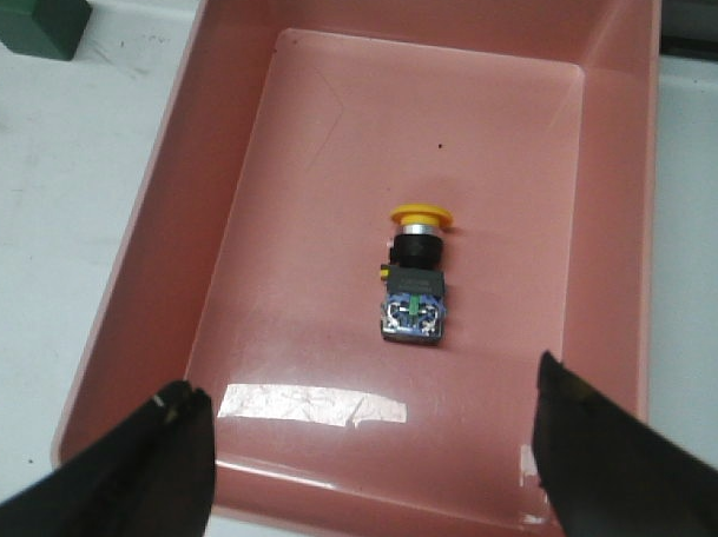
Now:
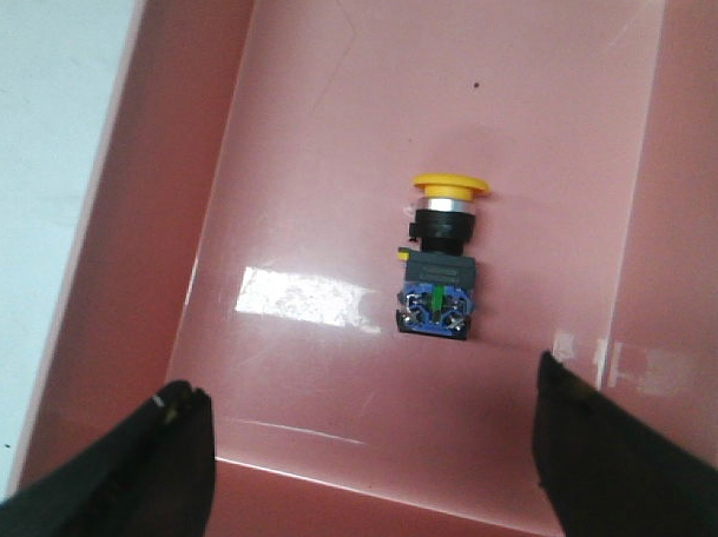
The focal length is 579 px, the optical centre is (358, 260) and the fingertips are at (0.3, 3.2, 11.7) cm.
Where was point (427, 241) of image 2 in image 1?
[404, 260]
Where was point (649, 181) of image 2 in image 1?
[582, 218]
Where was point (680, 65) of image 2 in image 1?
[600, 131]
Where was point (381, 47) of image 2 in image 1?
[363, 120]
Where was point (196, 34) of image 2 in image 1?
[219, 106]
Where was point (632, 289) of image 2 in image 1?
[577, 304]
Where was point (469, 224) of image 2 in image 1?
[438, 246]
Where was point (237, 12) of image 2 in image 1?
[249, 96]
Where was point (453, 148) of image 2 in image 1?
[424, 194]
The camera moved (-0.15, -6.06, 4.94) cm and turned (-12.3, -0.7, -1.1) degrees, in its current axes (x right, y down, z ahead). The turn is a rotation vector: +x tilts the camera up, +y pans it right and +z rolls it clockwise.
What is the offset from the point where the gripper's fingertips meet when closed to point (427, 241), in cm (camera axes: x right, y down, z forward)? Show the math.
Same point in image 1: (404, 260)
Lens distortion: small
Corrected for the turn = (404, 260) rotated by (12.3, 0.7, 1.1) degrees = (414, 135)
Shift in y = 135 - 241 = -106 px
Pixels from centre = 135 - 260 = -125 px
Depth = (focal length · move down - pixels from centre · move ahead) / shift = (579 · (-6.06) - (-125) · 4.94) / (-106) = (-3508.74 - (-617.5)) / (-106) = -2891.24 / (-106) = 27.3 cm
Right of the camera = (x - centre x) · depth / focal length = (427 - 358) · 27.3 / 579 = 3.3 cm
Down from the camera = (y - centre y) · depth / focal length = (241 - 260) · 27.3 / 579 = -0.9 cm
Offset = (right, down, depth) - fingertips = (3.3, -0.9, 27.3) - (0.3, 3.2, 11.7) = (3.0, -4.1, 15.6) cm
Between the fingers? no
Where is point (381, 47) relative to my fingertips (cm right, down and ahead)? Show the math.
Same point in image 1: (363, 120)
Lens distortion: small
Corrected for the turn = (363, 120) rotated by (12.3, 0.7, 1.1) degrees = (375, -21)
Shift in y = -21 - 47 = -68 px
Pixels from centre = -21 - 260 = -281 px
Depth = (focal length · move down - pixels from centre · move ahead) / shift = (579 · (-6.06) - (-281) · 4.94) / (-68) = (-3508.74 - (-1388.14)) / (-68) = -2120.6 / (-68) = 31.2 cm
Right of the camera = (x - centre x) · depth / focal length = (381 - 358) · 31.2 / 579 = 1.2 cm
Down from the camera = (y - centre y) · depth / focal length = (47 - 260) · 31.2 / 579 = -11.5 cm
Offset = (right, down, depth) - fingertips = (1.2, -11.5, 31.2) - (0.3, 3.2, 11.7) = (0.9, -14.7, 19.5) cm
Between the fingers? no
